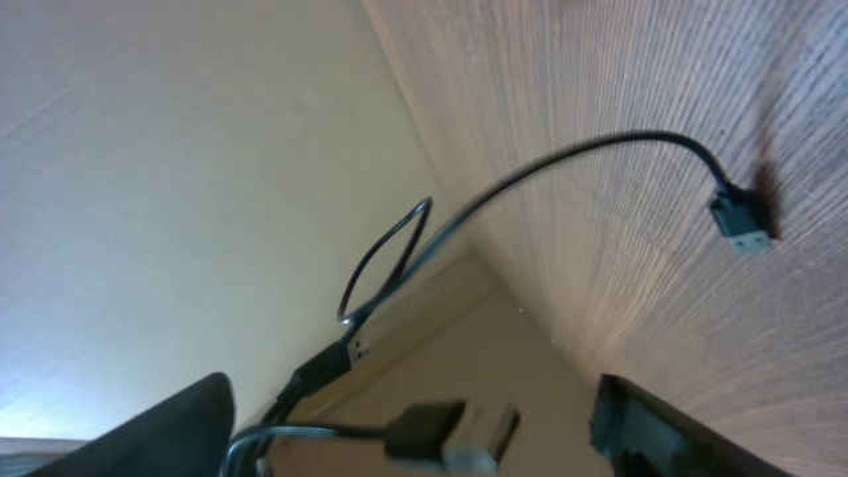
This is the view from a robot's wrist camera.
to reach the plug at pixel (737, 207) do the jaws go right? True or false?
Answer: True.
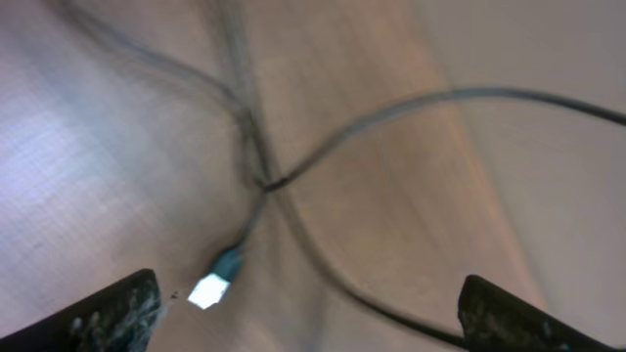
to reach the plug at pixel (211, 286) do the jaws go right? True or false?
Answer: False.
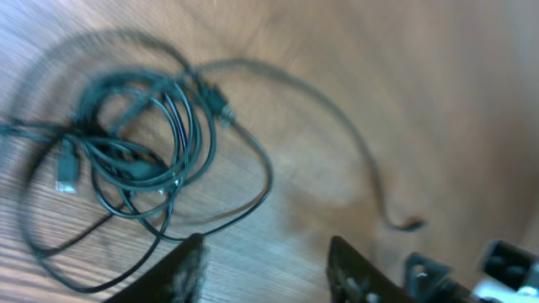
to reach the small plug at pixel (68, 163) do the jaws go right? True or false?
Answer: False.
